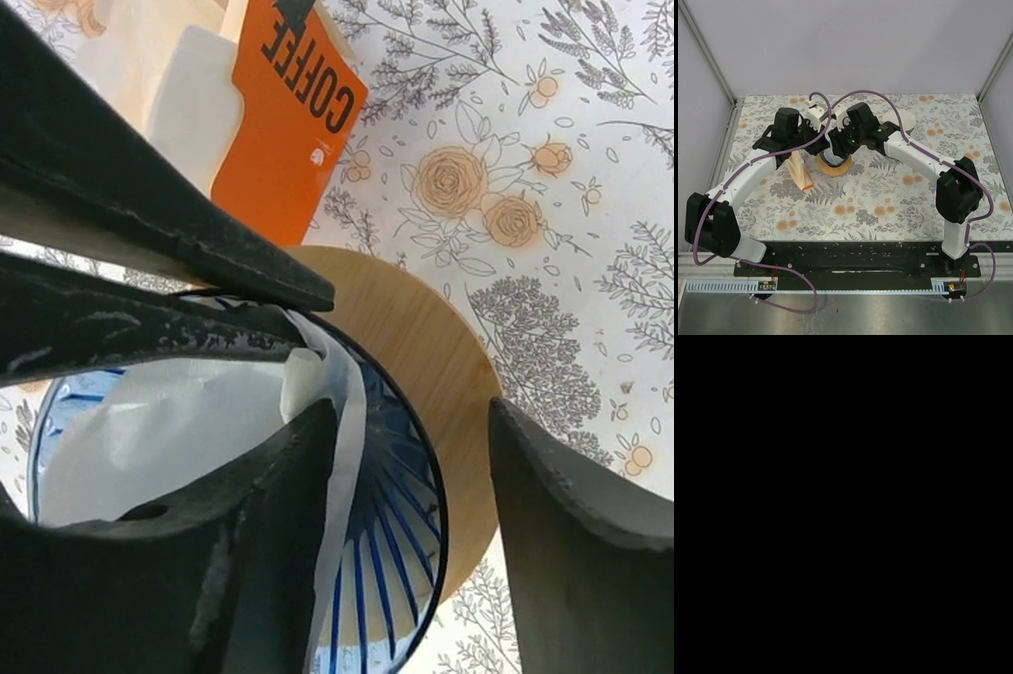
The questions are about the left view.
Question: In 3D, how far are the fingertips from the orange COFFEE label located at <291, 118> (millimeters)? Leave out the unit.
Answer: 174

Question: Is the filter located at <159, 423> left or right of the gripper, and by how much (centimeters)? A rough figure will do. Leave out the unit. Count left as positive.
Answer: +6

